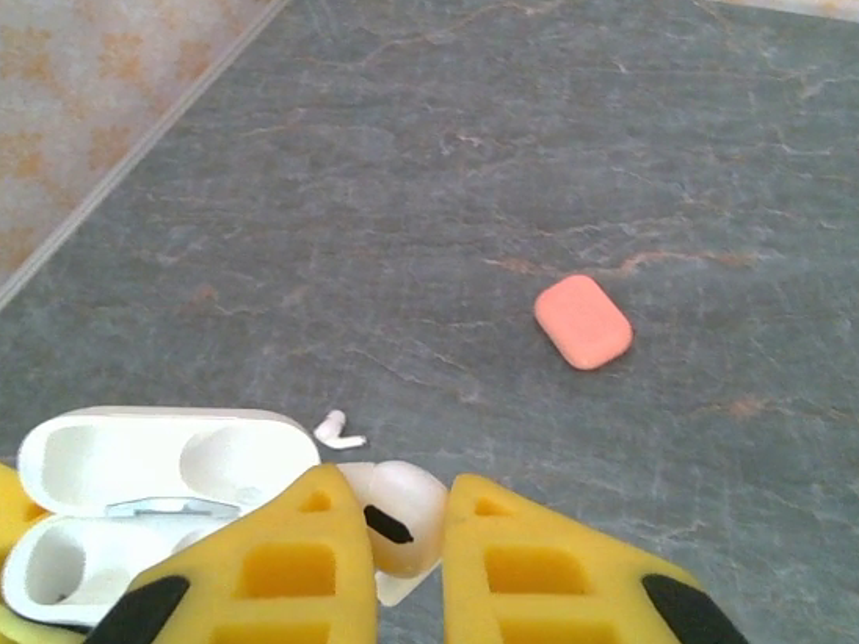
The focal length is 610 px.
Let's figure out how wide the closed pink case is. (in centimeters) Answer: Around 4.6 centimeters, I'd say.
How far does the closed pink case lie from the point of view of this shot (centimeters)? Answer: That's 37.7 centimeters.
What depth would a depth sensor at the camera report for the loose earbud (centimeters)? Answer: Maybe 38.8 centimeters.
